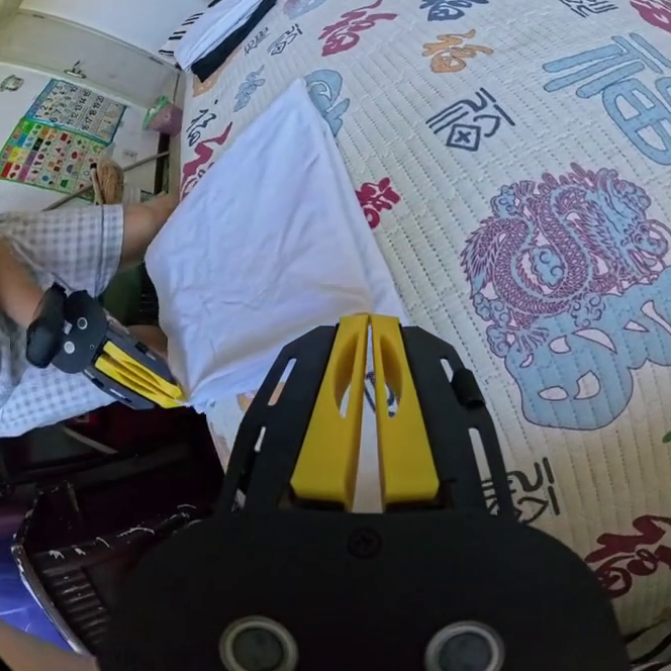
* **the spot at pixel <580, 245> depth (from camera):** 5.6 inches.
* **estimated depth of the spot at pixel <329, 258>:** 9.9 inches.
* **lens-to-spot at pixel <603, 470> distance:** 5.3 inches.
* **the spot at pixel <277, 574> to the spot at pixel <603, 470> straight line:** 9.2 inches.
